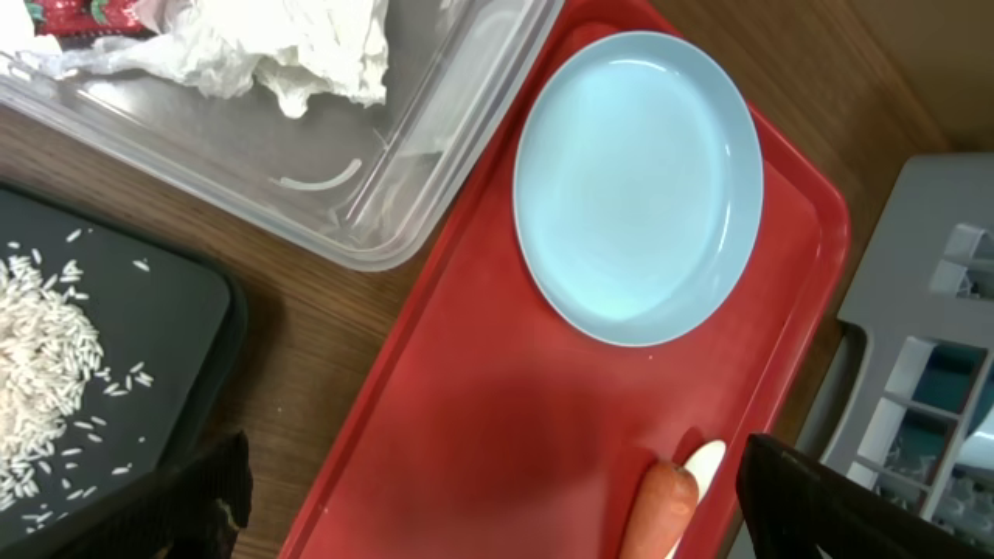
Operator: What is the lateral distance, with direction, from the gripper tips to the pale blue bowl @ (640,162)?
Robot: For the pale blue bowl: 9.0 cm to the right.
Operator: How far would my fingertips travel in a straight line to get to the red tray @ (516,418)?
Robot: The fingertips are 21.8 cm from the red tray.
Operator: Please tell me the depth of the pale blue bowl as seen from the camera.
Robot: The camera is 31.7 cm from the pale blue bowl.
